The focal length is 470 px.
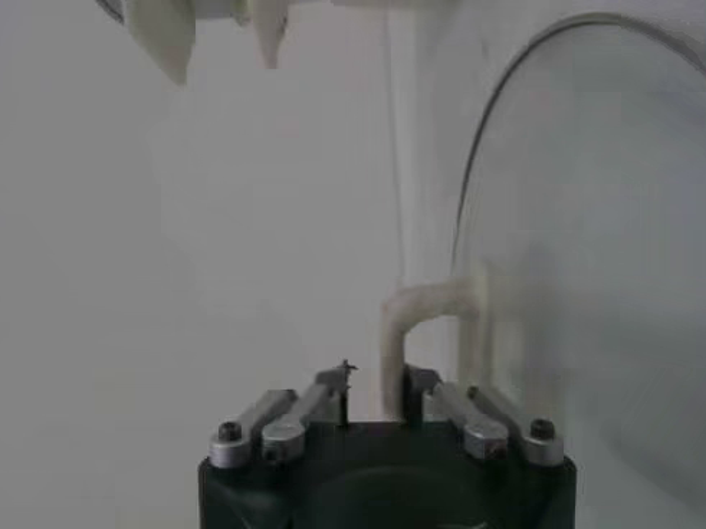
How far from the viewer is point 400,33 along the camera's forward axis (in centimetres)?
50.9

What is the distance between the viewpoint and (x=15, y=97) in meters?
0.50

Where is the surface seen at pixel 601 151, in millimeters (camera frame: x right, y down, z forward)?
(96, -43, 182)

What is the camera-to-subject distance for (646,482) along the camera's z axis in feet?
0.55

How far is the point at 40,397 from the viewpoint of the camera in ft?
1.70

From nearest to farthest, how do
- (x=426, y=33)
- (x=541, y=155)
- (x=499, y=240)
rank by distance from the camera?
(x=541, y=155) < (x=499, y=240) < (x=426, y=33)

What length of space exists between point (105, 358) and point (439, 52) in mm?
468

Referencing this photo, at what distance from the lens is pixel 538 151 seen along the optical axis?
231 millimetres

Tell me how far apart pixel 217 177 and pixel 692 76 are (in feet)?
1.57

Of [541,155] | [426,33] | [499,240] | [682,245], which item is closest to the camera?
[682,245]

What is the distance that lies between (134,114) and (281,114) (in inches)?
6.41

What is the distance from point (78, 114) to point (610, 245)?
54.4cm

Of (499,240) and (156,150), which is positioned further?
(156,150)

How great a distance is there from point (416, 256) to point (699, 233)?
0.37m

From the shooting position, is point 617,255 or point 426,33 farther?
point 426,33

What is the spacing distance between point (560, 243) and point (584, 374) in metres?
0.06

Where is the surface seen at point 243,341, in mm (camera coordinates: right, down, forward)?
(-127, 90, 549)

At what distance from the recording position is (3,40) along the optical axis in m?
0.50

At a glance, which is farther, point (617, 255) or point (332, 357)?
point (332, 357)

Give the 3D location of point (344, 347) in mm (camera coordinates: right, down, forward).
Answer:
(-10, 98, 561)

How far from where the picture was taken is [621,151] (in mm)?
170

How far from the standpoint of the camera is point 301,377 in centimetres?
55.6

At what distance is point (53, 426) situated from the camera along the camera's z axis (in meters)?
0.52
